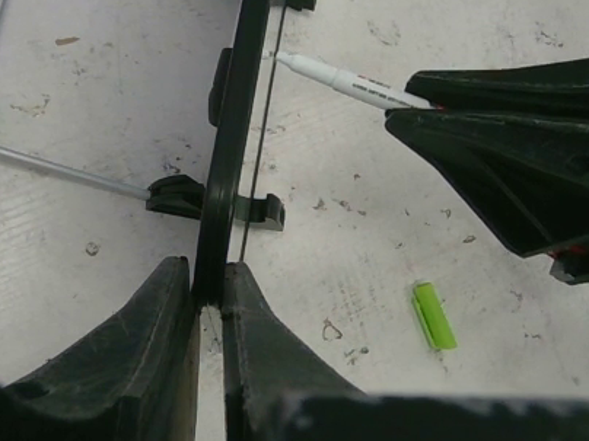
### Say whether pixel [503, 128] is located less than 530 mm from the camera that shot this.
Yes.

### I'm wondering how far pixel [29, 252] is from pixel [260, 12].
207 mm.

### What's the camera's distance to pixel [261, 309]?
110 mm.

